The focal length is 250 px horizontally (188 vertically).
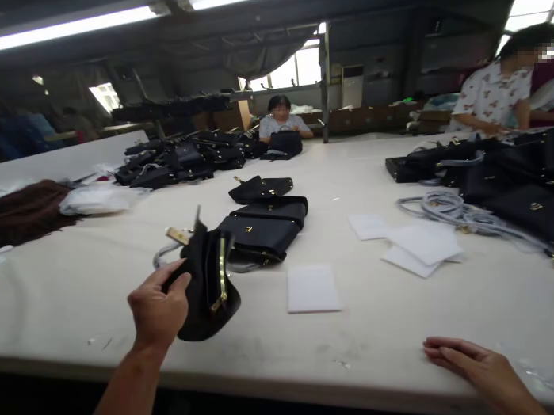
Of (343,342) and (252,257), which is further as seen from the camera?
(252,257)

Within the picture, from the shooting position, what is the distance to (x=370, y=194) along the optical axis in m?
0.990

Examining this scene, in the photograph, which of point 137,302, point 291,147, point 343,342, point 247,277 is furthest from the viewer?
point 291,147

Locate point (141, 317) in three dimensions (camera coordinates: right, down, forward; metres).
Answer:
(-0.157, 0.169, 0.287)

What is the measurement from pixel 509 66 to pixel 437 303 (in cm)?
180.8

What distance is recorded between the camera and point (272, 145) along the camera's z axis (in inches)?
67.51

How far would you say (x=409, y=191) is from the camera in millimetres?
983

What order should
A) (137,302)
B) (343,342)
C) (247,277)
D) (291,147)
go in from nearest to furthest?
(137,302) → (343,342) → (247,277) → (291,147)

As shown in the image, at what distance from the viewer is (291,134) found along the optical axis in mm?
1776

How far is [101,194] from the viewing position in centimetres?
109.8

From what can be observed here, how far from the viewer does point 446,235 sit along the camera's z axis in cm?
69.6

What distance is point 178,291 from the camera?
0.324 m

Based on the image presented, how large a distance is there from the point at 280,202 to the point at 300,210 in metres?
0.091

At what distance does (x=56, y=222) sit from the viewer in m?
1.077

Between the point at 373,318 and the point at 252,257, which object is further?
the point at 252,257

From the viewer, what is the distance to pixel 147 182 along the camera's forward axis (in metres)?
1.315

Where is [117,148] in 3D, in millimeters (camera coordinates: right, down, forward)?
(-1074, -525, 1646)

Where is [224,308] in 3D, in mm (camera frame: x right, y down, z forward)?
(-86, 217, 404)

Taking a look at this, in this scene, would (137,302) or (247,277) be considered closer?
(137,302)

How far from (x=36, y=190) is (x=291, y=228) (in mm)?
1111

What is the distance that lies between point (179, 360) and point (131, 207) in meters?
0.877

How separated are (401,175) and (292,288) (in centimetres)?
80.9

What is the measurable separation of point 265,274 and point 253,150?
1307 mm
